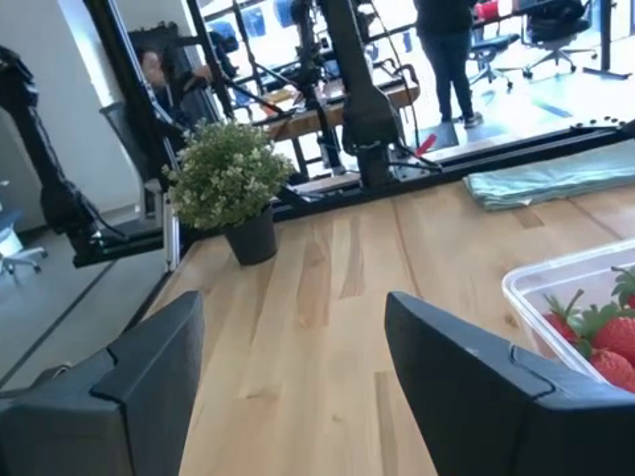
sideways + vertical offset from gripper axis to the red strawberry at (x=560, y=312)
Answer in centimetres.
Right: 21.6 centimetres; down: 11.4 centimetres

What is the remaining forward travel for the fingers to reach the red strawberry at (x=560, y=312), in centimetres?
Approximately 19.1 centimetres

